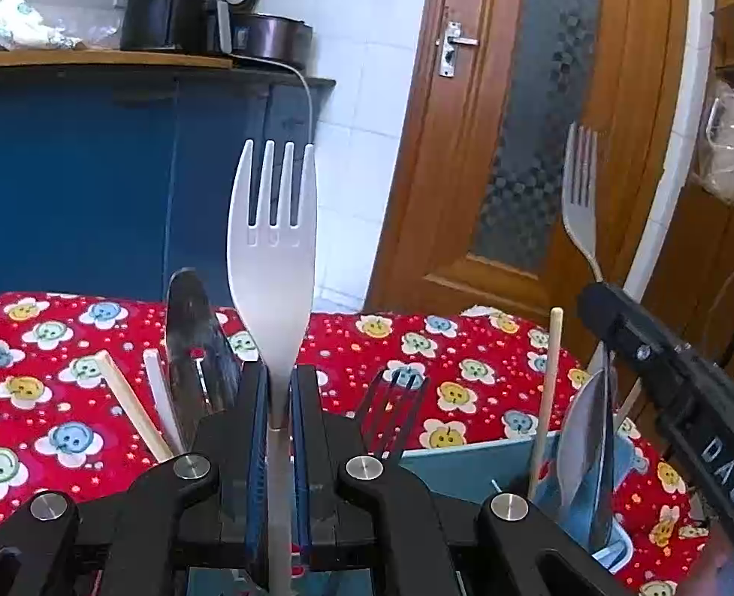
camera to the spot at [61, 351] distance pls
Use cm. 29.0 cm
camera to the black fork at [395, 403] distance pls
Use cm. 33.3 cm
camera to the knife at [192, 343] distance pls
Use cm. 11.9 cm
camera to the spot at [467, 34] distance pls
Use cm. 123.2 cm
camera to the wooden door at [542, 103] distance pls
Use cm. 127.1 cm
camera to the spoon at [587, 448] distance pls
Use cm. 18.0 cm
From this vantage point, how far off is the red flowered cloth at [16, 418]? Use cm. 21.9 cm
